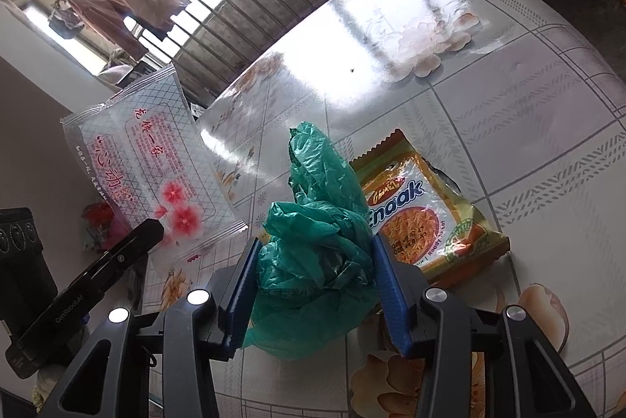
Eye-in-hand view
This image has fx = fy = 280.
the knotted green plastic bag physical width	0.041 m
